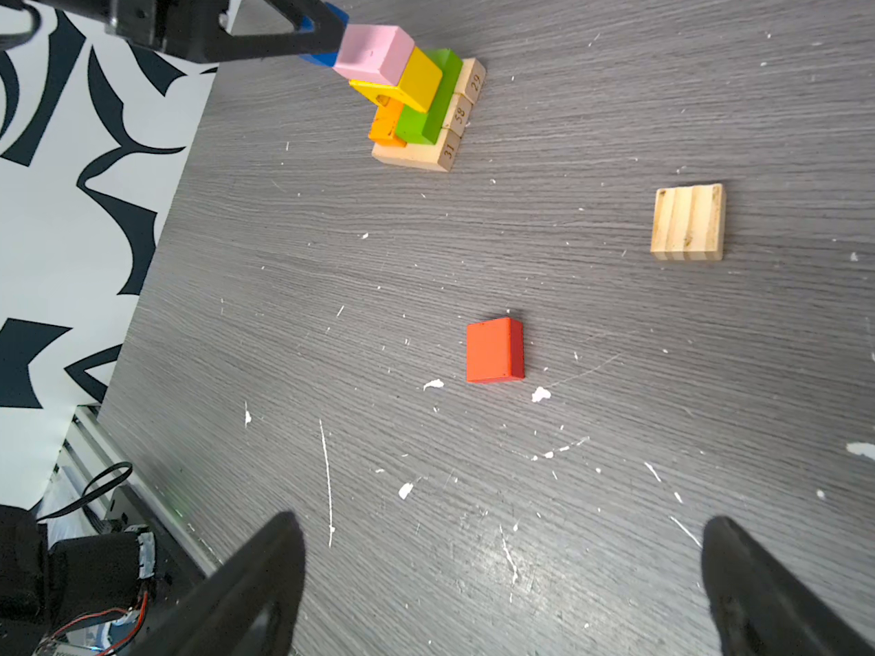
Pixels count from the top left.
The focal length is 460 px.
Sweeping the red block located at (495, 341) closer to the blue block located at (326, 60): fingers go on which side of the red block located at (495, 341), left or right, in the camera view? right
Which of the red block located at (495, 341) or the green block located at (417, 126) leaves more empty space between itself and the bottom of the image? the green block
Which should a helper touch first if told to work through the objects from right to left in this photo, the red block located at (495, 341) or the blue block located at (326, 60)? the red block
